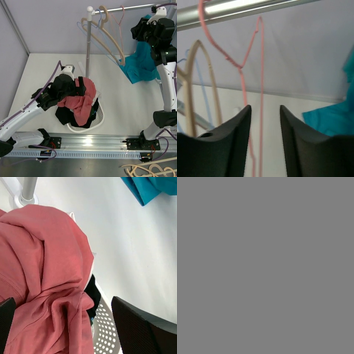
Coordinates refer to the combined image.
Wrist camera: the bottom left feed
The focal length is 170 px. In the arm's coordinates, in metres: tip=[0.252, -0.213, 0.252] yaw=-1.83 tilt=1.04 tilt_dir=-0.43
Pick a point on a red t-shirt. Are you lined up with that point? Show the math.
Red t-shirt: at (25, 261)
Going straight down, the gripper lands at: (45, 301)
Offset right in the picture ~ -0.031 m
Offset up in the picture ~ 0.050 m
Picture right, in the arm's axes = (cos(yaw), sin(yaw)) = (cos(-1.83), sin(-1.83)) = (-0.256, -0.967)
Picture up, in the arm's axes = (-sin(yaw), cos(yaw)) = (0.967, -0.256)
Move = offset right * picture right + offset up * picture up = -0.031 * (-0.256, -0.967) + 0.050 * (0.967, -0.256) = (0.056, 0.017) m
New position = tip + move = (0.252, -0.213) + (0.056, 0.017) = (0.308, -0.196) m
Distance to move = sqrt(0.056**2 + 0.017**2) = 0.059 m
Lined up (within 0.02 m)? 0.059 >= 0.02, so no
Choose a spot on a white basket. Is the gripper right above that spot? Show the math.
White basket: at (107, 346)
Going straight down, the gripper lands at: (45, 301)
Offset right in the picture ~ 0.155 m
Offset up in the picture ~ -0.100 m
Picture right, in the arm's axes = (cos(yaw), sin(yaw)) = (cos(-1.83), sin(-1.83)) = (-0.256, -0.967)
Picture up, in the arm's axes = (-sin(yaw), cos(yaw)) = (0.967, -0.256)
Move = offset right * picture right + offset up * picture up = 0.155 * (-0.256, -0.967) + (-0.100) * (0.967, -0.256) = (-0.136, -0.124) m
New position = tip + move = (0.252, -0.213) + (-0.136, -0.124) = (0.116, -0.337) m
Distance to move = sqrt((-0.136)**2 + (-0.124)**2) = 0.184 m
Lined up (within 0.02 m)? 0.184 >= 0.02, so no
